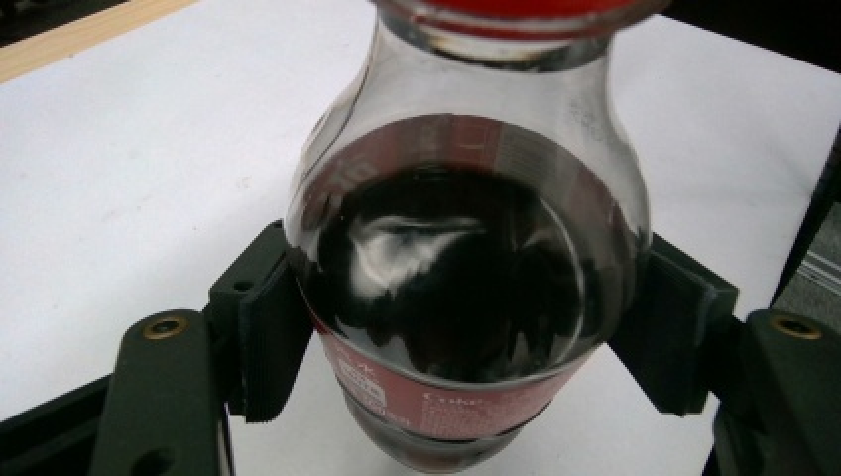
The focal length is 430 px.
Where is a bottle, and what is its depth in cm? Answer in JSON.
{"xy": [469, 233], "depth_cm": 6.5}
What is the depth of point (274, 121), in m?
0.30
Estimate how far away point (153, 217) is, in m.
0.25
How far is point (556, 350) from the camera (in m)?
0.07
